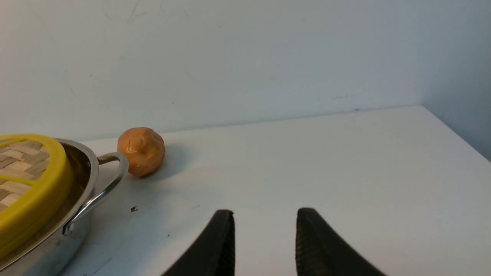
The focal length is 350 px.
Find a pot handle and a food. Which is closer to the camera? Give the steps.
Pot handle: at (115, 156), depth ≈ 39.4 cm
Food: at (140, 143), depth ≈ 47.0 cm
Depths: 39.4 < 47.0
Closer to the camera: pot handle
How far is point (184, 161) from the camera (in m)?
0.519
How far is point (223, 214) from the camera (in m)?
0.111
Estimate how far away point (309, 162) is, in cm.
47.8
